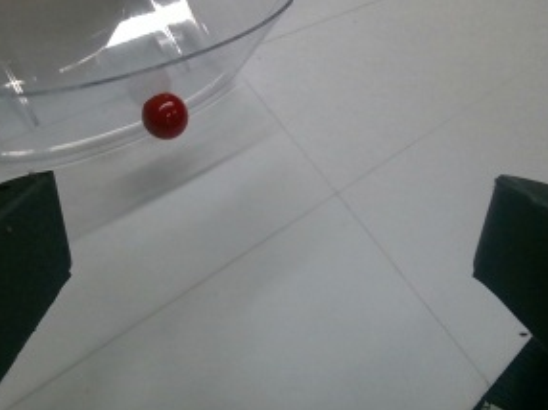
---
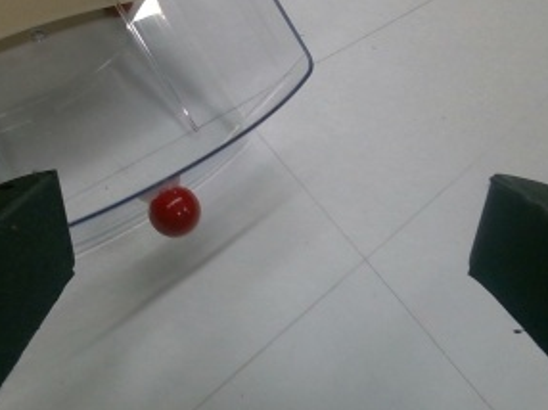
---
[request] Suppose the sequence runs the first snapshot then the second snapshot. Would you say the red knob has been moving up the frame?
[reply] No
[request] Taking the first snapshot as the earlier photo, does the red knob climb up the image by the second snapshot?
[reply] No
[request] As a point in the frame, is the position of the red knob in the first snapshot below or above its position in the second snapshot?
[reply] Above
